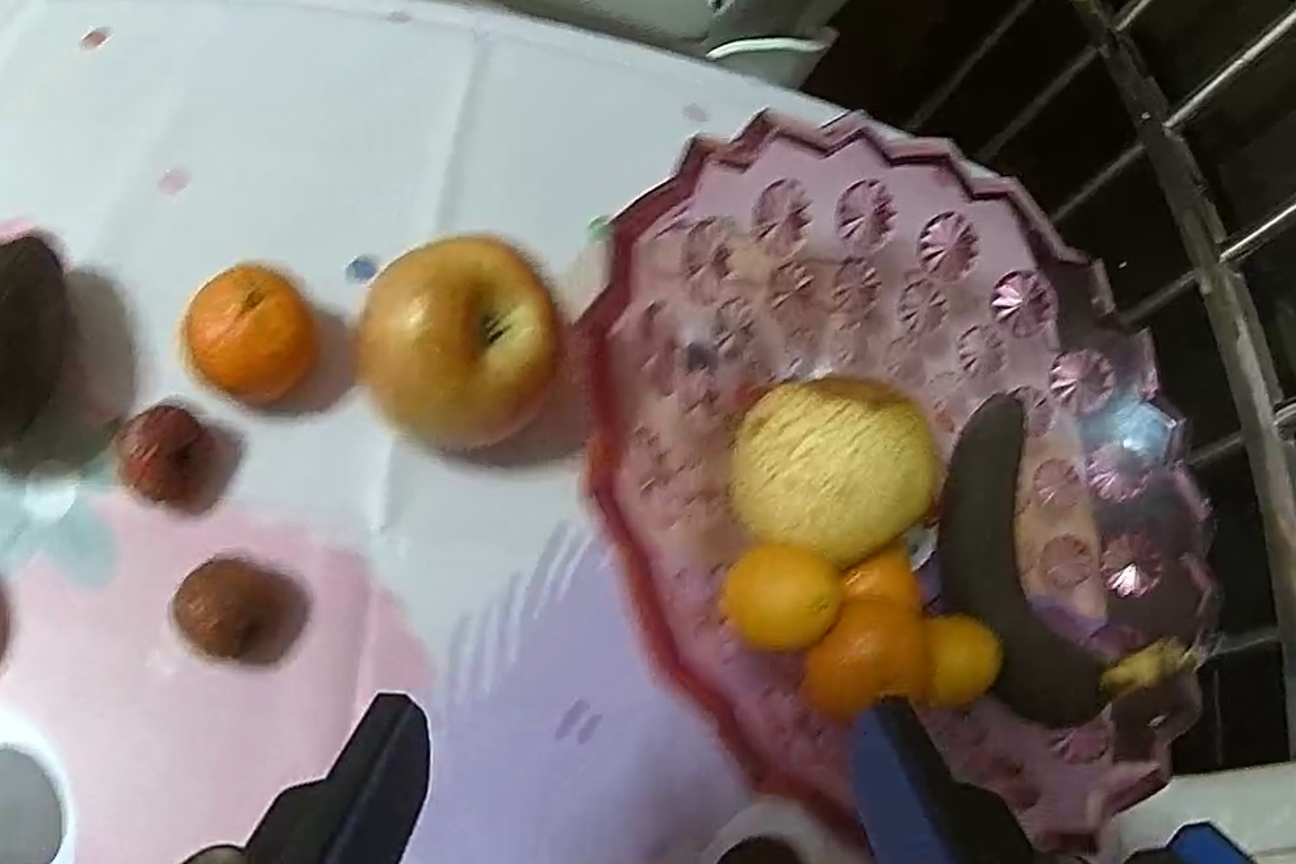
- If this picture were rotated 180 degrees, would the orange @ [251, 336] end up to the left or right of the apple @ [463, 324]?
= right
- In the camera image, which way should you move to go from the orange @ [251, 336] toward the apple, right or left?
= right
